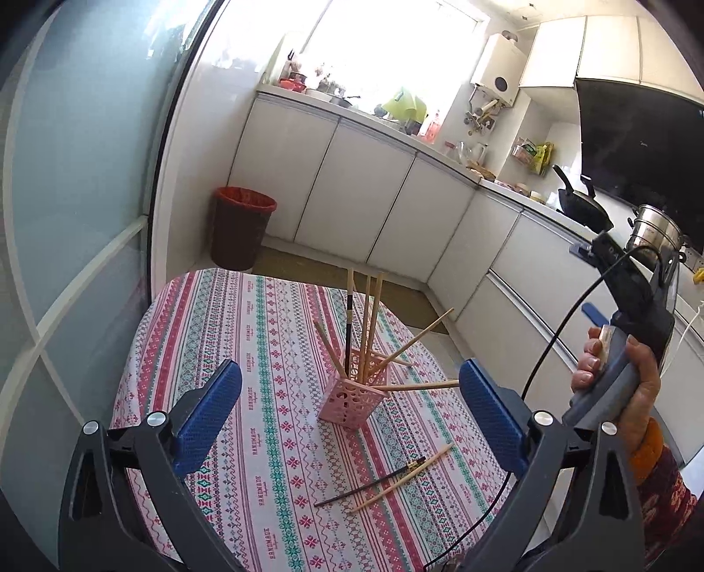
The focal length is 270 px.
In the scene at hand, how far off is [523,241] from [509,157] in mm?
885

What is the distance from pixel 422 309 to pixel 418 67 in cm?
167.8

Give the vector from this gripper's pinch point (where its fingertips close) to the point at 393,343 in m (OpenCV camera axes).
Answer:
(0.097, 0.095, 0.488)

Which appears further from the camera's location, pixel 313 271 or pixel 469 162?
pixel 469 162

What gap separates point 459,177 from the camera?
4.105ft

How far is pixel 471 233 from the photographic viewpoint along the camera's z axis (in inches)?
50.44

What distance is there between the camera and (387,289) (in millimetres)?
1476

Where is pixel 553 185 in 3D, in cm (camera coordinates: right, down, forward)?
(129.8, -66.5, 129.9)

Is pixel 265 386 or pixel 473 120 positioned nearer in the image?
pixel 265 386

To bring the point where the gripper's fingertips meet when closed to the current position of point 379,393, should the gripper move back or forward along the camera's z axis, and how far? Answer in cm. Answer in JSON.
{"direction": "forward", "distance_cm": 20.1}

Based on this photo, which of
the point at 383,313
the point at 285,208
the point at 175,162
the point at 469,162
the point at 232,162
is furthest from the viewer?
the point at 469,162

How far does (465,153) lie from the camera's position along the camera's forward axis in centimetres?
150.3

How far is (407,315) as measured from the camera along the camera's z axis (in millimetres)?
1320

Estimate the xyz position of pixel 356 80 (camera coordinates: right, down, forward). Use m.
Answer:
(0.027, -1.380, 1.421)

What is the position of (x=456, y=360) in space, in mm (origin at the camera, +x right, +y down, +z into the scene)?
(479, 331, 1152)

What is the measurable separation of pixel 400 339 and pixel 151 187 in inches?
23.66

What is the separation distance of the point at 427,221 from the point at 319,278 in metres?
0.638

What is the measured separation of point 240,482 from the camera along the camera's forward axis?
24.0 centimetres

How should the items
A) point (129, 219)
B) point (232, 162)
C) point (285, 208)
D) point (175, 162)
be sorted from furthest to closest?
point (285, 208) > point (232, 162) > point (175, 162) > point (129, 219)

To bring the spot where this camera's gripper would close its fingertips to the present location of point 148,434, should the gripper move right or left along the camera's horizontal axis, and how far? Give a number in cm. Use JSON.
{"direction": "left", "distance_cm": 6.0}

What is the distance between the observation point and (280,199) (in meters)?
1.199

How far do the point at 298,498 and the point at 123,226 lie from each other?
0.402 meters

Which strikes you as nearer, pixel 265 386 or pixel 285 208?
pixel 265 386

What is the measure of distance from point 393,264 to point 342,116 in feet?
2.695

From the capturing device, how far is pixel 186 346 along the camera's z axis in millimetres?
375

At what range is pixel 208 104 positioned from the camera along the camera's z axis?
52.5 cm

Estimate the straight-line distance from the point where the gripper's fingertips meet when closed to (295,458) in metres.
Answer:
0.266
